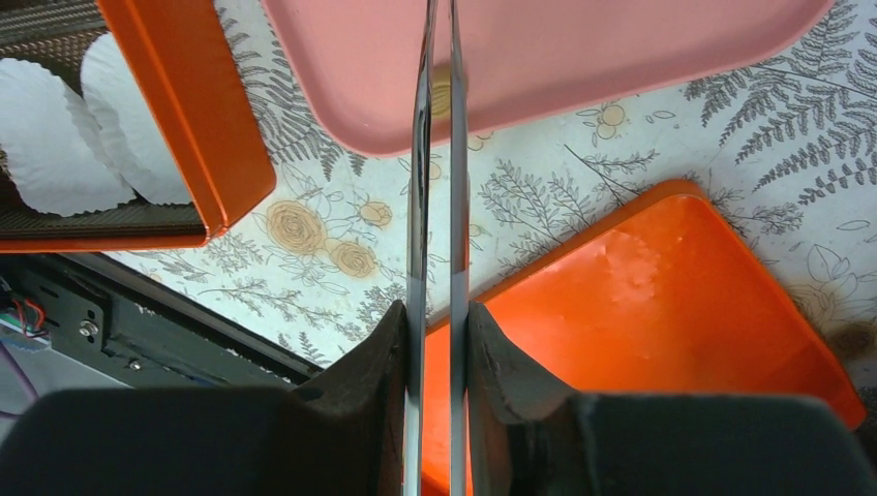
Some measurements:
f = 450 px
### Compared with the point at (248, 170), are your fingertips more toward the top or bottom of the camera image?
bottom

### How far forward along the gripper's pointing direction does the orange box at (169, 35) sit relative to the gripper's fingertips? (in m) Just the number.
0.108

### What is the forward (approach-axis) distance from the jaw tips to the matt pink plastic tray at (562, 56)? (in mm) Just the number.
109

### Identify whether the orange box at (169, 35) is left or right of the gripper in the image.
left

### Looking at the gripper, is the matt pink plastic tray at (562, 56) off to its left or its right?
right

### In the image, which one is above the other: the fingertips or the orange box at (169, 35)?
the orange box at (169, 35)

